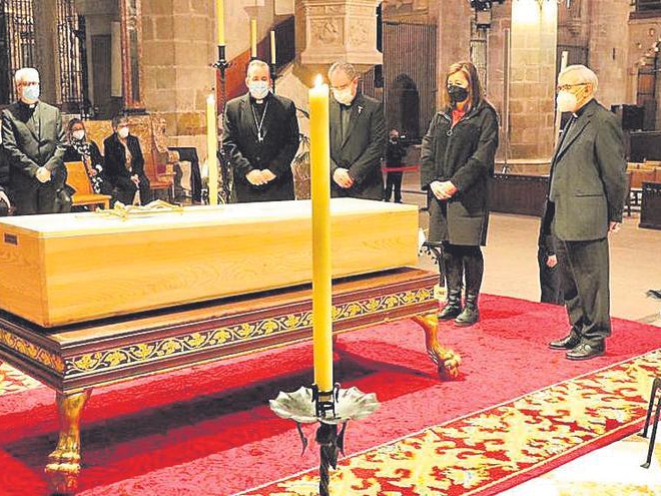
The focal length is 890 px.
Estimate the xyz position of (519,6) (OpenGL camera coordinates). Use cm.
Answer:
(282, 360, -1328)

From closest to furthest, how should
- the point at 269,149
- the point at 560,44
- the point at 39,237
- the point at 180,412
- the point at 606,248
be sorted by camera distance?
the point at 39,237 < the point at 180,412 < the point at 606,248 < the point at 269,149 < the point at 560,44

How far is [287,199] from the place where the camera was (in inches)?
235

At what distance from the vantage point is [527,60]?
13.5 meters

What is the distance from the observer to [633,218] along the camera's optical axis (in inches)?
465

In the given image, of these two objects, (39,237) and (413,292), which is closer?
(39,237)

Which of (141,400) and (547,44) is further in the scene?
(547,44)

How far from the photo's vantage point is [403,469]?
3.36m

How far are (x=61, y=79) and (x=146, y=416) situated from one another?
13068 millimetres

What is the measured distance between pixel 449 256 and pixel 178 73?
256 inches

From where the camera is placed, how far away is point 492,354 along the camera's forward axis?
16.2ft

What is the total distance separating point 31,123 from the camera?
6510mm

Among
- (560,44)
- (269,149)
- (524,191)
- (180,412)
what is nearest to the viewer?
(180,412)

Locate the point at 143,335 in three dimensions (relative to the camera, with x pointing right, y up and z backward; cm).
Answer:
(-70, -33, -334)

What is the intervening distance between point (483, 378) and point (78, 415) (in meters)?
2.12

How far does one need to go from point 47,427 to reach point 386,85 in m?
16.7

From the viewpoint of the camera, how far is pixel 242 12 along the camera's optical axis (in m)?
13.0

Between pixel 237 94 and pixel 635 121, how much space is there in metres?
12.1

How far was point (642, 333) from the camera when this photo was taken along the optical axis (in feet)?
17.8

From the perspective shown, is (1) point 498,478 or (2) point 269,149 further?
(2) point 269,149

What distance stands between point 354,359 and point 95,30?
8.17 meters

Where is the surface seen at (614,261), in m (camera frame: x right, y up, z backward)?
(2.71, -0.12, -8.47)

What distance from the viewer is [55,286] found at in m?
3.20
